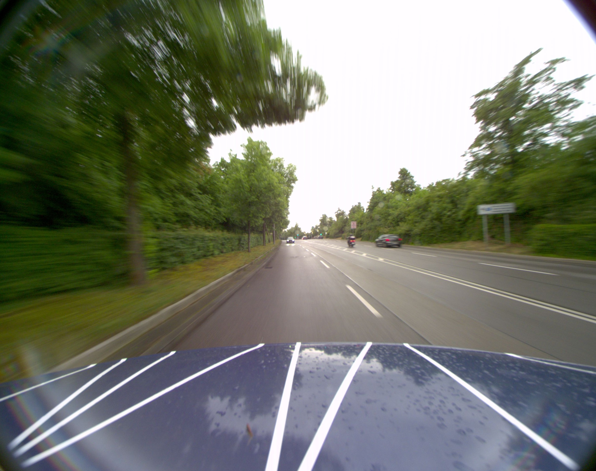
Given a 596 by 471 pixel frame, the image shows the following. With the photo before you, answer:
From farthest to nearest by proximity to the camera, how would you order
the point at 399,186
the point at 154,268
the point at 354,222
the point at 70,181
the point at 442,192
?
the point at 399,186, the point at 354,222, the point at 442,192, the point at 70,181, the point at 154,268

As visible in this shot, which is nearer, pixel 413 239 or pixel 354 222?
pixel 413 239

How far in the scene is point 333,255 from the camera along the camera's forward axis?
54.4 ft

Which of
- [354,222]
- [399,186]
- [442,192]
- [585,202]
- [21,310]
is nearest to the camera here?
[21,310]

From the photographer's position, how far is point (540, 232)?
10643 millimetres

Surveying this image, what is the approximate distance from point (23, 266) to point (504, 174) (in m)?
22.0

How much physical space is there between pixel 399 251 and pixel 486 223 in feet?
20.8

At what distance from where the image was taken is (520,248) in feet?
41.8

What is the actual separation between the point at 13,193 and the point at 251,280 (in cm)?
744

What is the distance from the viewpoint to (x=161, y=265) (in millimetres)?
6134

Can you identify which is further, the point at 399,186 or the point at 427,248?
the point at 399,186

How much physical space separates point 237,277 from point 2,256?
5503 millimetres

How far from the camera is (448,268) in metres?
9.38

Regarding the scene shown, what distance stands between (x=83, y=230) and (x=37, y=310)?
20.2ft

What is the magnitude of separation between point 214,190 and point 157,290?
16181 millimetres

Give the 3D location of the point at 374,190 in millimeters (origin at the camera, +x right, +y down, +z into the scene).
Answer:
(16878, -10507, 47109)

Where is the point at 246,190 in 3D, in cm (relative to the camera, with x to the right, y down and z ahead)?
(-382, -340, 1521)

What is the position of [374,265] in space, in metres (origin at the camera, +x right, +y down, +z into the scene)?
(3.92, 1.45, 10.93)

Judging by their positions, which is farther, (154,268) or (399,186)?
(399,186)

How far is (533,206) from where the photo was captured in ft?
37.9

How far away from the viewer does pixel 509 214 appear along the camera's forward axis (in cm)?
1336

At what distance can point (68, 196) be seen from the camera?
260 inches

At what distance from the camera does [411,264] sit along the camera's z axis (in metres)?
11.1
